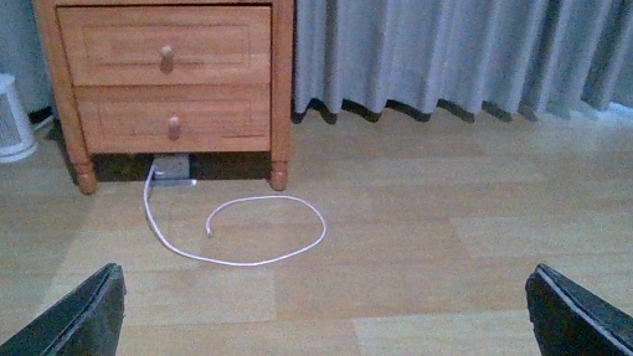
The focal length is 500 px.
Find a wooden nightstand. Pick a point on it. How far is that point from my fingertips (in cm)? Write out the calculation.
Where the fingertips would meet: at (320, 283), depth ≈ 10.0 cm
Wooden nightstand: at (166, 30), depth ≈ 89.4 cm
Ahead = object depth − fingertip depth = 89.4 − 10.0 = 79.4 cm
Right of the fingertips ≈ -21.6 cm
Down from the fingertips ≈ -28.0 cm
Total distance = √(ahead² + right² + down²) = √(79.4² + (-21.6)² + (-28.0)²) = 86.9 cm
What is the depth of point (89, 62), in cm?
91.9
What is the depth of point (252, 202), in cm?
106.7
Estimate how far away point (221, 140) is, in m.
1.016
